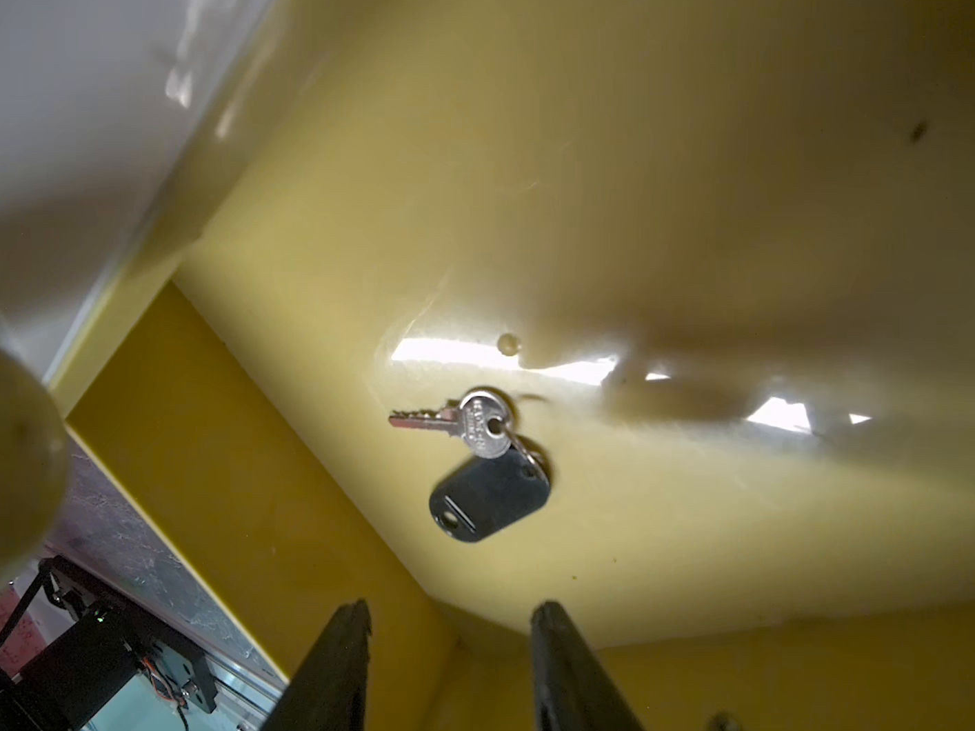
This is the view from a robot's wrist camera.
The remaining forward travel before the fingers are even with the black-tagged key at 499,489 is 4.7 centimetres.
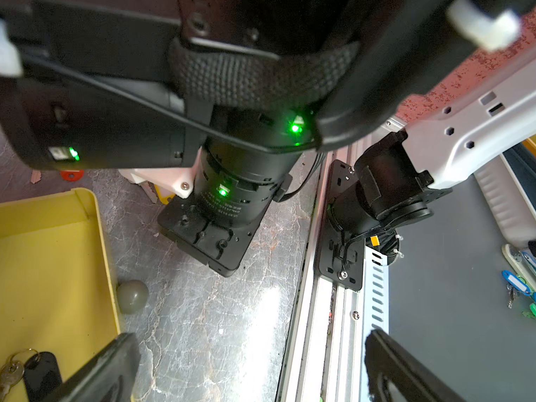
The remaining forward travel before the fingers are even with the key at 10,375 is 5.3 centimetres.
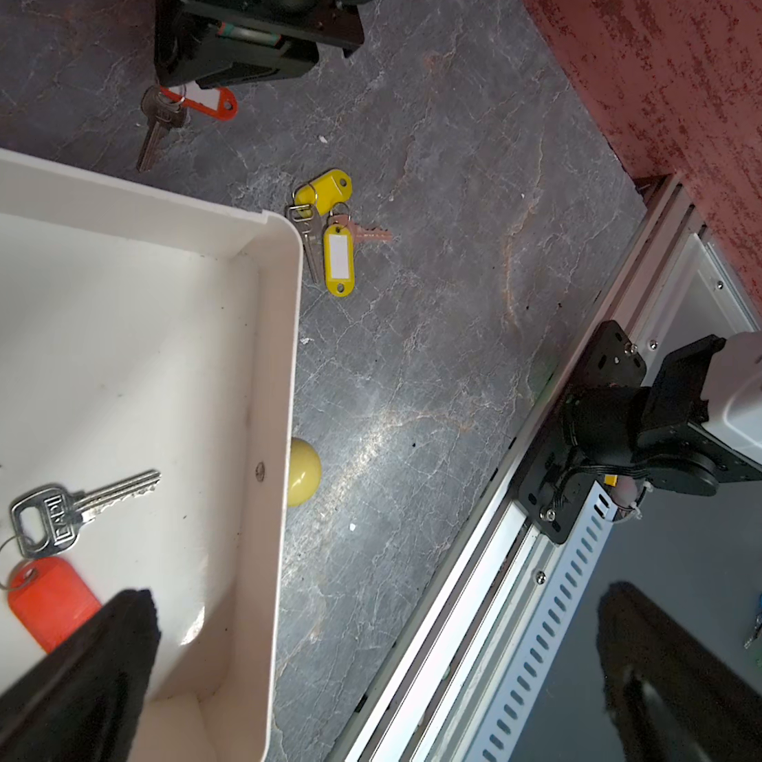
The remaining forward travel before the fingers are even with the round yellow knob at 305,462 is 9.9 centimetres.
